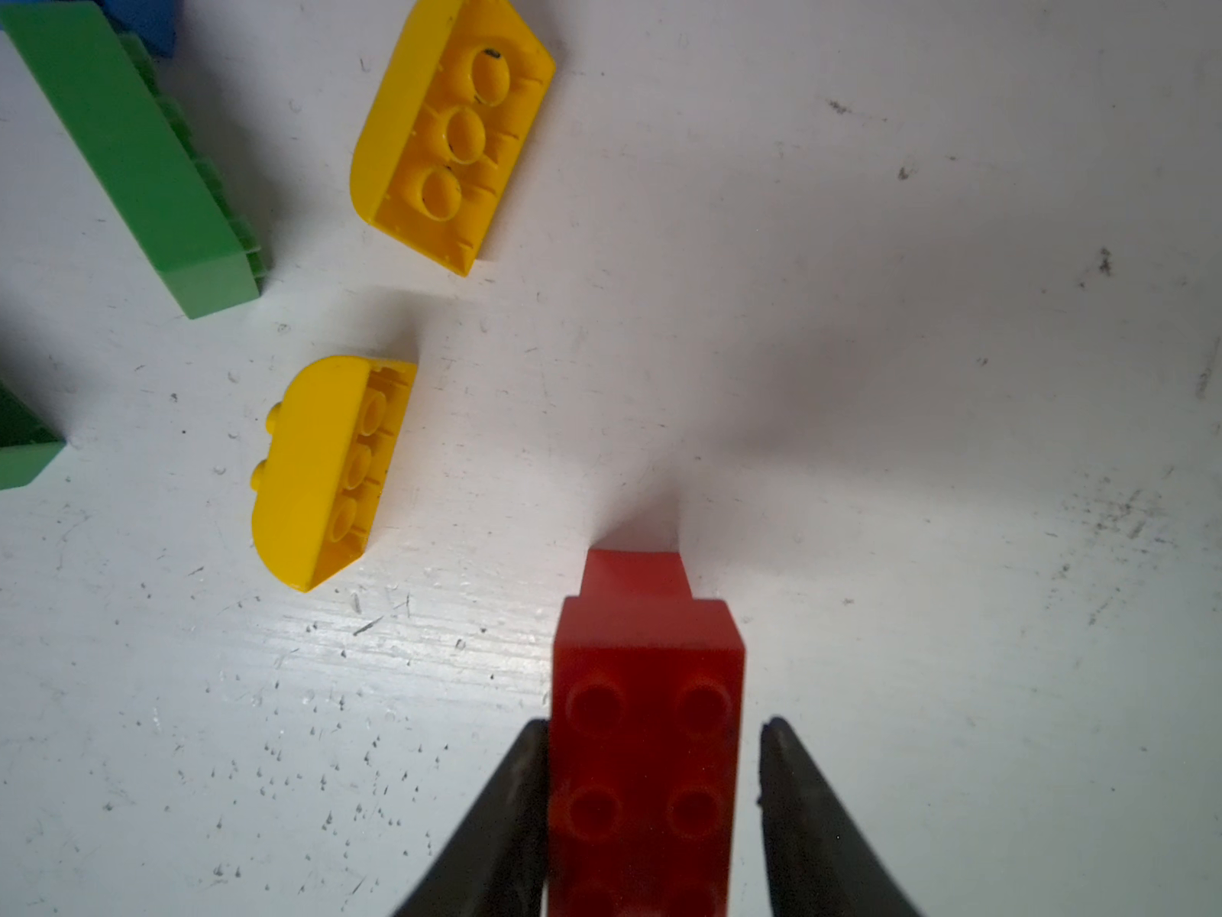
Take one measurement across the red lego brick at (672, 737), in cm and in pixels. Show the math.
Actual span ≈ 3.0 cm
Edge pixels: (549, 732), (739, 741)
Apparent span = √((739 − 549)² + (741 − 732)²) = 190 px
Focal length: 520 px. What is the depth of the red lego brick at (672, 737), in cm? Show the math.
Depth = focal length × actual span ÷ apparent span = 520 × 3.0 ÷ 190 = 8.2 cm
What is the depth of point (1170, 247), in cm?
17.7
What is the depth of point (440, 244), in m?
0.145
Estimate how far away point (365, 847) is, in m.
0.187
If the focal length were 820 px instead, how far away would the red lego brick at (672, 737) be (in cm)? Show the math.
Depth = focal length × actual span ÷ apparent span = 820 × 3.0 ÷ 190 = 12.9 cm
